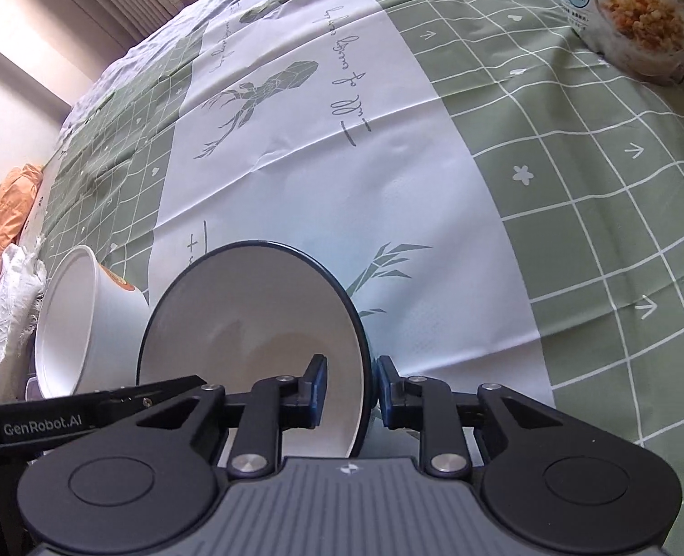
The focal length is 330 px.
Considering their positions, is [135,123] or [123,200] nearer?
[123,200]

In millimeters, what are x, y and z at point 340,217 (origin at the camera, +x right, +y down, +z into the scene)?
(-1, -42, 231)

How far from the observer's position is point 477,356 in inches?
6.59

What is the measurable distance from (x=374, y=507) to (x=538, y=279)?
16.4 cm

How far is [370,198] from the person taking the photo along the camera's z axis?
22.7cm

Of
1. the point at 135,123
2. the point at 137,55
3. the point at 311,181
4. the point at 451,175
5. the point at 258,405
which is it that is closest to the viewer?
the point at 258,405

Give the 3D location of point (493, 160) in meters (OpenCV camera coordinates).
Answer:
(0.097, -0.077, 0.195)

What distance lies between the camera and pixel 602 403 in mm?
132

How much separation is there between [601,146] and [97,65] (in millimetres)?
2227

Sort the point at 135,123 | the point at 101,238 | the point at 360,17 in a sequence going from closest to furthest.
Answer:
the point at 360,17 → the point at 101,238 → the point at 135,123

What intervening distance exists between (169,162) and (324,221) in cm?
25.9

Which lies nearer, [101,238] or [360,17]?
[360,17]

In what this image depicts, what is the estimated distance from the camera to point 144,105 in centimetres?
48.7

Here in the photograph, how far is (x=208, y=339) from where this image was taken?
0.566 ft

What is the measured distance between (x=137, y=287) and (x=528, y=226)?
345mm

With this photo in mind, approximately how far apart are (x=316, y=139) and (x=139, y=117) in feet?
1.422

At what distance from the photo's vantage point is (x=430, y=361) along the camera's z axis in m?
0.177

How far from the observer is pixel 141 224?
13.35 inches

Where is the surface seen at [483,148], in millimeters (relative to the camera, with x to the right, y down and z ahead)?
(94, -87, 201)

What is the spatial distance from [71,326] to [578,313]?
42.6 centimetres

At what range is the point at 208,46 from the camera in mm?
470

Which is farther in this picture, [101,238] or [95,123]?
[95,123]

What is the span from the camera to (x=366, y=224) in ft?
0.726
